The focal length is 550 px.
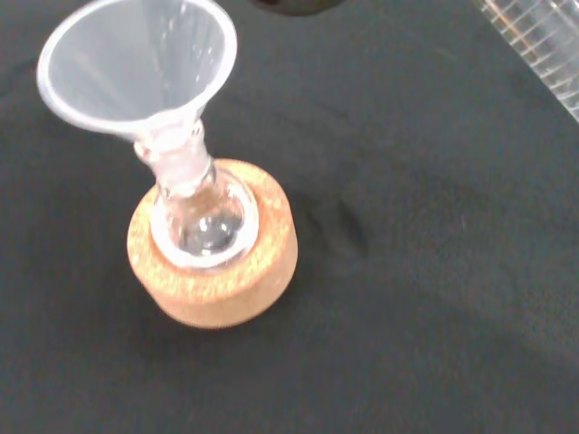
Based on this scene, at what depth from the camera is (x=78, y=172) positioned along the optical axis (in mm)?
338

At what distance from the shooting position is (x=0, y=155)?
0.35 m

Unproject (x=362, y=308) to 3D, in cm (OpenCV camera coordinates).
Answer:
(3.4, 4.5, 27.0)

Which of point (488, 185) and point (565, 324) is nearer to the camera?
point (565, 324)

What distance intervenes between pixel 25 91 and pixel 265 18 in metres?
0.17

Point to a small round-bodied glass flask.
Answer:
(201, 221)

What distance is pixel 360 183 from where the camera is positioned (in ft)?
1.02

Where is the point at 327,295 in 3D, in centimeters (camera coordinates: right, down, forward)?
(1.7, 3.9, 27.6)

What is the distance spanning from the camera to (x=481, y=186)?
301 millimetres

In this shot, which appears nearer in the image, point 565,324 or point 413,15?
point 565,324

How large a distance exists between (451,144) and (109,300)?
207 millimetres

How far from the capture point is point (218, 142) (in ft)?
1.11

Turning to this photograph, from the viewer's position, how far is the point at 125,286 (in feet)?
0.95

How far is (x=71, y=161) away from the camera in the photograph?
343 mm

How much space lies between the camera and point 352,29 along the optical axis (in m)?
0.38

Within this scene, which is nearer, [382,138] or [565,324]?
[565,324]

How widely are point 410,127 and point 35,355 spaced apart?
0.777ft
